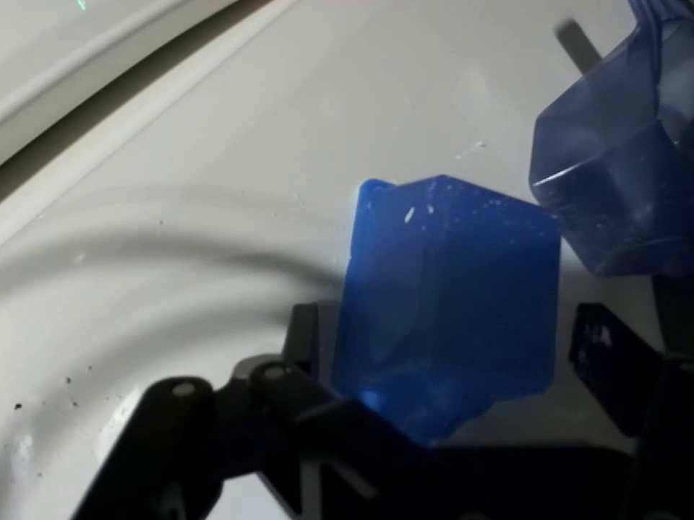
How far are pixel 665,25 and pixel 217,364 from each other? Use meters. The segment joining pixel 665,25 and pixel 217,364 has a length of 0.178m.
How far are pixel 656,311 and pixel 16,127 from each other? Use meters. The segment joining pixel 656,311 and pixel 16,127 has a length of 0.255m.
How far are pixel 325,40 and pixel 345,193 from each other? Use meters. The segment joining pixel 325,40 and pixel 345,193 has a length of 0.061m.
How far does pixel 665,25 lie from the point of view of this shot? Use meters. Looking through the camera, pixel 665,25 is about 0.171m away.
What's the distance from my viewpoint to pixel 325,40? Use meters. The estimated depth of pixel 325,40 from the camera is 0.201m.
